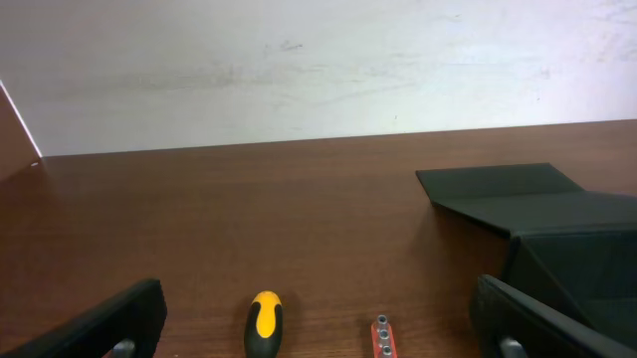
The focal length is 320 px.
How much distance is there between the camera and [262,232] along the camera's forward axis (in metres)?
0.39

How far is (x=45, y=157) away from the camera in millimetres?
611

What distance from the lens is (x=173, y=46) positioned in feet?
1.73

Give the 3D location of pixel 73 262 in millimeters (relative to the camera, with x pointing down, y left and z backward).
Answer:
(92, 276, -359)

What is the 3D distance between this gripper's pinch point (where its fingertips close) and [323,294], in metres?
0.22

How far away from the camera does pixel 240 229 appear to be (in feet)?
1.30

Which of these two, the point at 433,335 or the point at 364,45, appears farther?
the point at 364,45

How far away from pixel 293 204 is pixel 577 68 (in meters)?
0.57

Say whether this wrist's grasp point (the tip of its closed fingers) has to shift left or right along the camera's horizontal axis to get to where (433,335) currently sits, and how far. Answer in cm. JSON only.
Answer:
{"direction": "right", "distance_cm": 9.5}

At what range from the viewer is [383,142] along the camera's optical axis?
594 mm

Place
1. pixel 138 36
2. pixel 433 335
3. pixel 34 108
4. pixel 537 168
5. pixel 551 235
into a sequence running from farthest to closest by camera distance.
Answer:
1. pixel 34 108
2. pixel 138 36
3. pixel 537 168
4. pixel 433 335
5. pixel 551 235

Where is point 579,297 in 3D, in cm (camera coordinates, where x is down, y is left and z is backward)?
(9.9, -21.9, -26.9)

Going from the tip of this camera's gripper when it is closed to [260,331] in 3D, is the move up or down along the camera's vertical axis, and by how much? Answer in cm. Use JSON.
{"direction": "down", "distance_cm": 8.0}

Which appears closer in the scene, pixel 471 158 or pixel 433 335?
pixel 433 335

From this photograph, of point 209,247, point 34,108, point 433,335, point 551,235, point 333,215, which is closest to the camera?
point 551,235

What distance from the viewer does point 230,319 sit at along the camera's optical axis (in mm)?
285

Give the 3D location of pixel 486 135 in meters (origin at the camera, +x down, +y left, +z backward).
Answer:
(-0.083, -0.310, -0.598)

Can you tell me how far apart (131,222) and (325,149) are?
32.3 centimetres

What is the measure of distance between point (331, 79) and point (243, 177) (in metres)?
0.23

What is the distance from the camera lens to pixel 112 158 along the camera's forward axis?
0.59m

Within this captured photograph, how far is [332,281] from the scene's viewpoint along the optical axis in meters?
0.32

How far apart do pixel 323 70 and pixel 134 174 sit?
36.3 cm

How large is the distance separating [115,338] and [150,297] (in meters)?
0.01

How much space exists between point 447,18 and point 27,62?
0.70 metres

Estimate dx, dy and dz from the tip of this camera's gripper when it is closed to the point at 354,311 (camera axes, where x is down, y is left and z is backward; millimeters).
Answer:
(83, -33, -191)

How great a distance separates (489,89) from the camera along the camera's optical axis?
587 mm

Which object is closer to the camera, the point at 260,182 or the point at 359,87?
the point at 260,182
